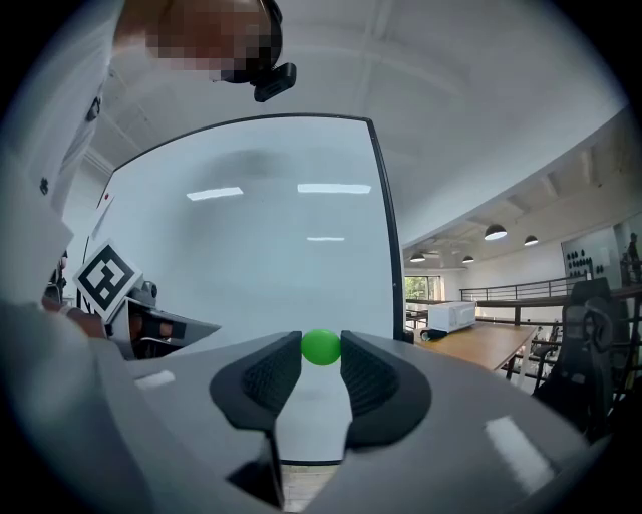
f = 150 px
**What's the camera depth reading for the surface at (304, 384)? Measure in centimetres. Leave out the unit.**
22.3

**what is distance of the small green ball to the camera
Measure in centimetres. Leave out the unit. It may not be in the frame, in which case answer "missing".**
10.5

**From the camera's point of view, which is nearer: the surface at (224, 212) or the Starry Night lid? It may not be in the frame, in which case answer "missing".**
missing

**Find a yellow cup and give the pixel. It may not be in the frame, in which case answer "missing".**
missing

